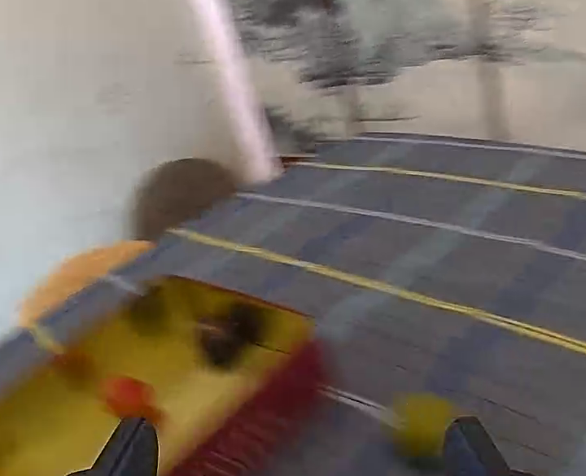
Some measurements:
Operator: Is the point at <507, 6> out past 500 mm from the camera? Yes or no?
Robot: Yes
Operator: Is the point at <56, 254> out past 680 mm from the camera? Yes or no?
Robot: Yes
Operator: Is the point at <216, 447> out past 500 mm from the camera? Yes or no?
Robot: No
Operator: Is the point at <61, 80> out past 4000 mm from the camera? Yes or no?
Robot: No
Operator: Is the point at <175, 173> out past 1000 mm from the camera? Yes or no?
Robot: Yes
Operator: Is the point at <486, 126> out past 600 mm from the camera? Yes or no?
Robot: Yes
